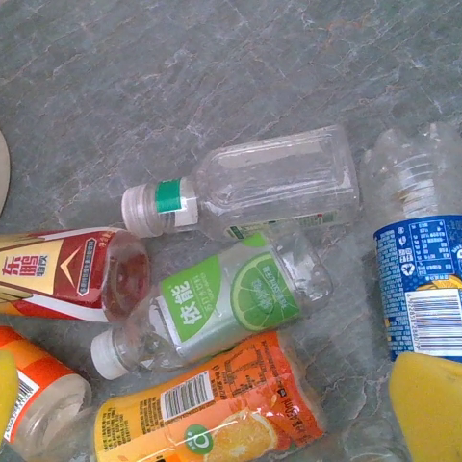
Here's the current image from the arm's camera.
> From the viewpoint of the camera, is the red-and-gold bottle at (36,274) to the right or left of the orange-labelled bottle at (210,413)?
Left.
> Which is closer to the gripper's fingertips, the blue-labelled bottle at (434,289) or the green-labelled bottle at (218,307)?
The green-labelled bottle.
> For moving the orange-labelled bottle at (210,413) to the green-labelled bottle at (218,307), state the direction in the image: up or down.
Up.
